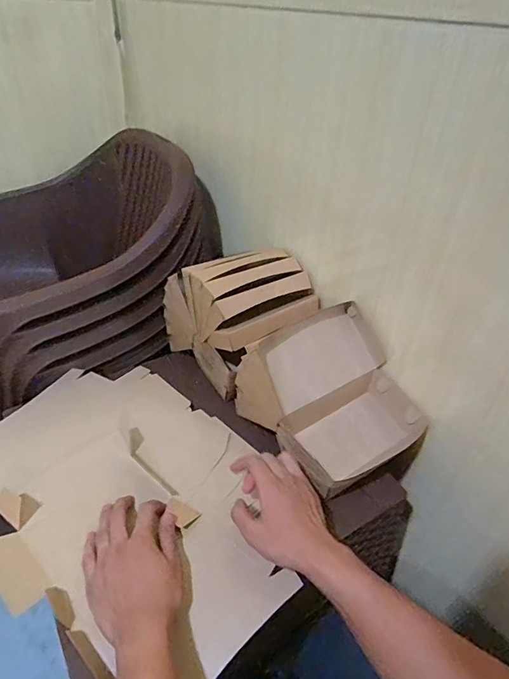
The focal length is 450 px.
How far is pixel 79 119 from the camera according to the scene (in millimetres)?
1187

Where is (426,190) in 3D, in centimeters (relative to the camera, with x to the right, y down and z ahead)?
(20.2, -17.5, 52.4)

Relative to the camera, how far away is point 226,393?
72.6cm

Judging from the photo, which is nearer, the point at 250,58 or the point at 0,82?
the point at 250,58

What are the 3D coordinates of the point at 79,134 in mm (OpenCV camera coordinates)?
(-472, -552, 1200)

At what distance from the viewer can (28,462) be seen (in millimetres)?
601

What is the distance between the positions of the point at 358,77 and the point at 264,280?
303 mm

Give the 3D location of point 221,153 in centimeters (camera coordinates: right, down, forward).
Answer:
(-6.5, -36.5, 87.4)

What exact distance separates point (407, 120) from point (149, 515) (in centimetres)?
54.4

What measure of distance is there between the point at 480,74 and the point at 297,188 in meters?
0.327

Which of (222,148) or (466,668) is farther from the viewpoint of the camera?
(222,148)

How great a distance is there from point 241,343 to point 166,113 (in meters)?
0.665

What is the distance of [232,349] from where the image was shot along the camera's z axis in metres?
0.661

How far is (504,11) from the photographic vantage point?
0.430 metres

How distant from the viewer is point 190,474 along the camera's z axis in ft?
1.992

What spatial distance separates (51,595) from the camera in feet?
1.546

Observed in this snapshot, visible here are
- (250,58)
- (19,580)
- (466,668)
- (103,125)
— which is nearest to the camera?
(466,668)

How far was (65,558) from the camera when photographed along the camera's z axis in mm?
525

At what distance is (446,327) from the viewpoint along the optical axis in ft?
1.908

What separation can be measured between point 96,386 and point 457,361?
55.2 centimetres

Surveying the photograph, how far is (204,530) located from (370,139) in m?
0.532

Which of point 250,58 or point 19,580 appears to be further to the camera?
point 250,58

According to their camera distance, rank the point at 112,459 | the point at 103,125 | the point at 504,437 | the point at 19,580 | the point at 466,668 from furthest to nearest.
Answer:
the point at 103,125, the point at 112,459, the point at 504,437, the point at 19,580, the point at 466,668
